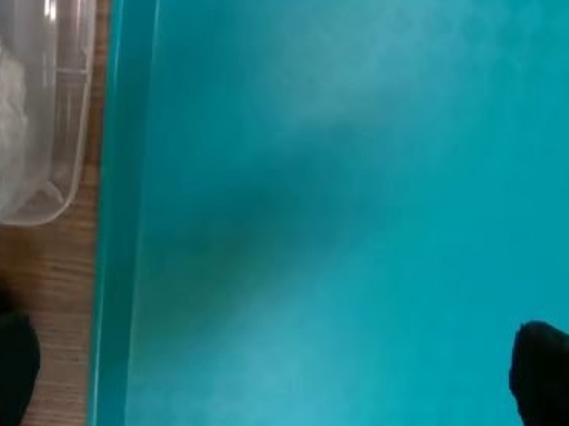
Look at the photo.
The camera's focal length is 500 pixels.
Right or left: which way to slide the gripper toward the teal tray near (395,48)?
Answer: right
Gripper-frame vertical error to the teal tray?
Answer: up by 1.9 cm
Please tell me the depth of the teal tray as seen from the camera.
Answer: 23.0 cm
